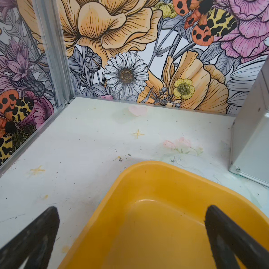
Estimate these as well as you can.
Q1. The yellow tray at 155,177: left or right of the hand?
Options: right | left
A1. right

Q2. Is the gripper going to be short of the yellow tray at 155,177 even after moving 20 centimeters in the direction it points?
Options: Yes | No
A2. No

